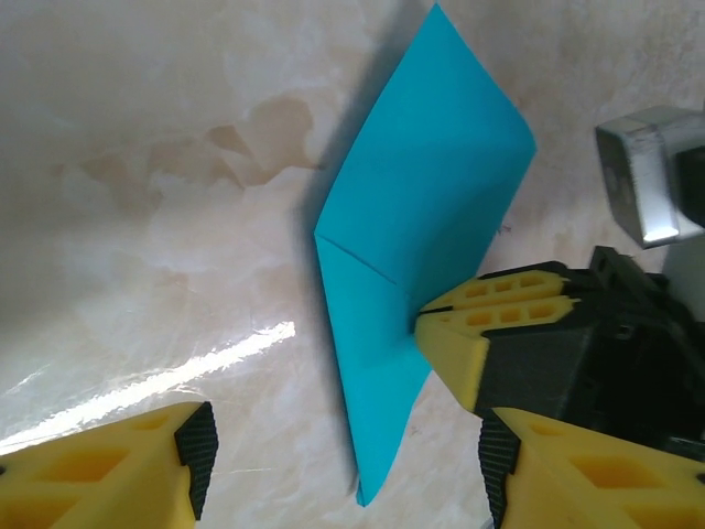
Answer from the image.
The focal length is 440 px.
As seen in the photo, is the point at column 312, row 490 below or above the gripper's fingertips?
below

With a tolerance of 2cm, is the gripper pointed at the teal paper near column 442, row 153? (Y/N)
N

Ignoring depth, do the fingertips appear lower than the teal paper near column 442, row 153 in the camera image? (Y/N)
Y

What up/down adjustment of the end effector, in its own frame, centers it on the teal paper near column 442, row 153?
up 3.4cm

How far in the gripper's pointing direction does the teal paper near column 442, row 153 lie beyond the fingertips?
about 12.5cm

